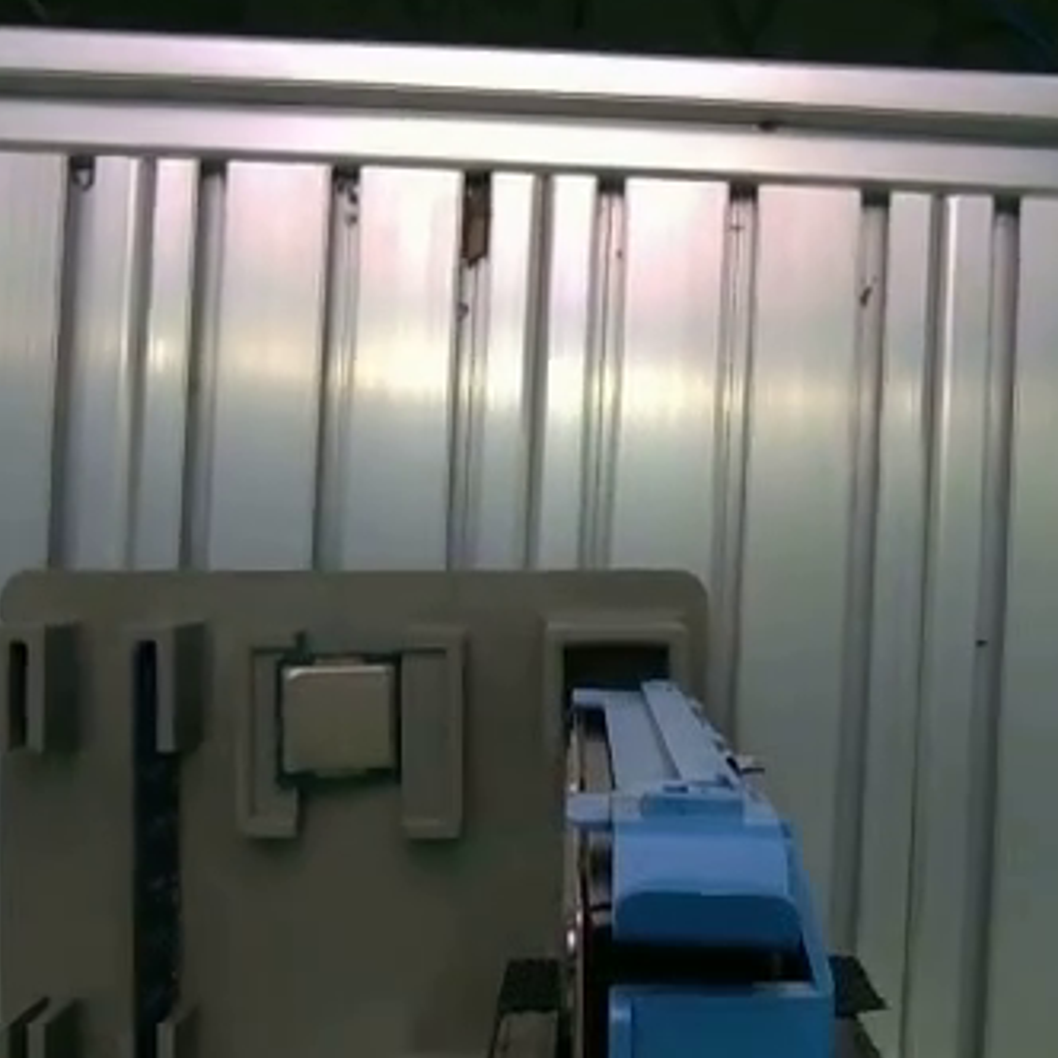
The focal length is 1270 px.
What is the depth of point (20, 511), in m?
0.379
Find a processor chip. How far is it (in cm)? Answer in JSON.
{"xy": [339, 715], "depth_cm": 36.0}
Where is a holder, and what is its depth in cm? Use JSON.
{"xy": [348, 1027], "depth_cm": 36.9}
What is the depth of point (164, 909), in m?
0.363
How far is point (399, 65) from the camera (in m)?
0.379
